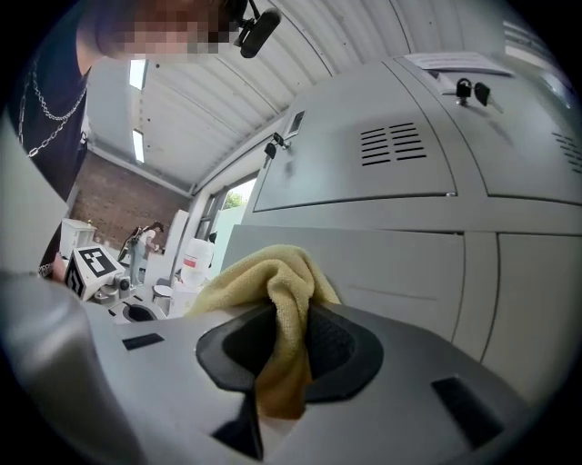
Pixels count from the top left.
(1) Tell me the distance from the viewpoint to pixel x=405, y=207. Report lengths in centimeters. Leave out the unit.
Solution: 9.5
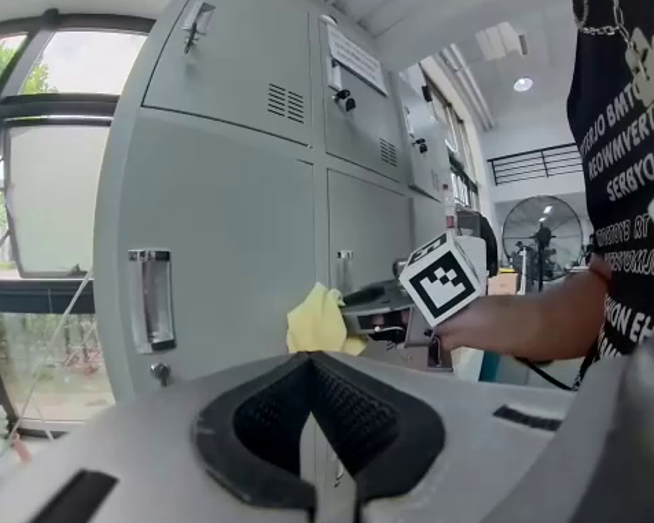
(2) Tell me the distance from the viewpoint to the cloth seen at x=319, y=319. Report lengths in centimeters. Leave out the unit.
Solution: 25.1
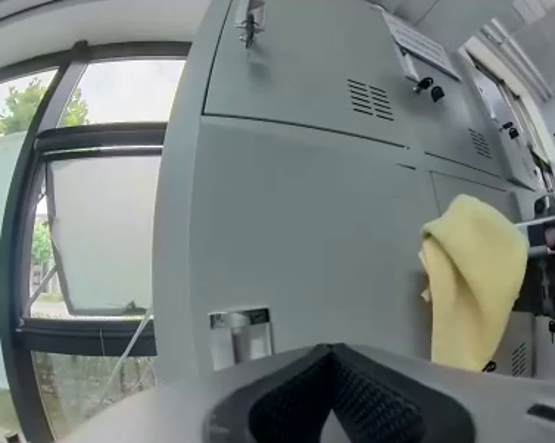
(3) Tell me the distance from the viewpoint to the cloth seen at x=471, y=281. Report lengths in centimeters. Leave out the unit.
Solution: 11.9
